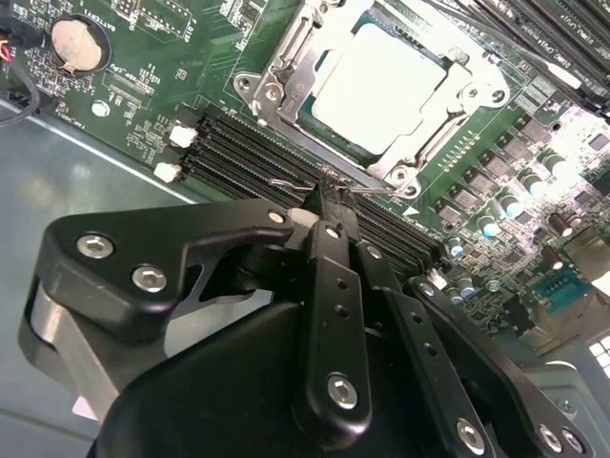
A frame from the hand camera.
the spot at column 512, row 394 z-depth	3.4 in
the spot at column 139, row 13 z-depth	6.0 in
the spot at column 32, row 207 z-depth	8.1 in
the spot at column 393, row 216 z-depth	7.8 in
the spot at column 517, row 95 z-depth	6.3 in
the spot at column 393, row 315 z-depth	3.6 in
